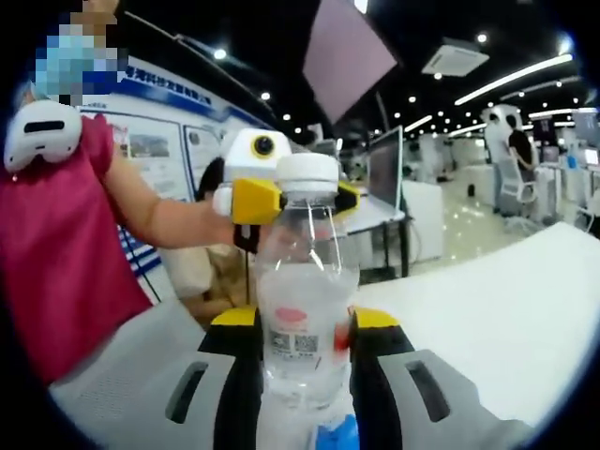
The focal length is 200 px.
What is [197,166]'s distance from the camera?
1856 mm

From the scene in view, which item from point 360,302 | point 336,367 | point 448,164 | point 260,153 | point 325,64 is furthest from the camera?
point 448,164

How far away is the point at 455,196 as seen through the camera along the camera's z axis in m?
3.71

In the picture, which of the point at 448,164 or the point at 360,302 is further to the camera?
the point at 448,164

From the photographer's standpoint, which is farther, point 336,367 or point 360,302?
point 360,302

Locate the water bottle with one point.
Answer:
(307, 301)

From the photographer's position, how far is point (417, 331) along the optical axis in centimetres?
27.7

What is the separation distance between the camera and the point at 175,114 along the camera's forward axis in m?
1.50

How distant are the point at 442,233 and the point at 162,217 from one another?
2.27 metres

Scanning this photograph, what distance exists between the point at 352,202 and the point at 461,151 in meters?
5.46

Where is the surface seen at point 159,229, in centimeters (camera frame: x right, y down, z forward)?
(-25.9, 1.4, 29.1)

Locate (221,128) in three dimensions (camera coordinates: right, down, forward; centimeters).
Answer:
(-114.7, -129.2, 240.2)

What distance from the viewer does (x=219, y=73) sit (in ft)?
6.77

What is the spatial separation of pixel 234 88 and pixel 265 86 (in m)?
0.54

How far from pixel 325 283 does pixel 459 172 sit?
547.7 centimetres

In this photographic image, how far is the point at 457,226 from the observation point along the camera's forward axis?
251.7cm

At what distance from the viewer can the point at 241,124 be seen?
3.05 meters

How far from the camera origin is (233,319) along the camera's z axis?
0.285 feet
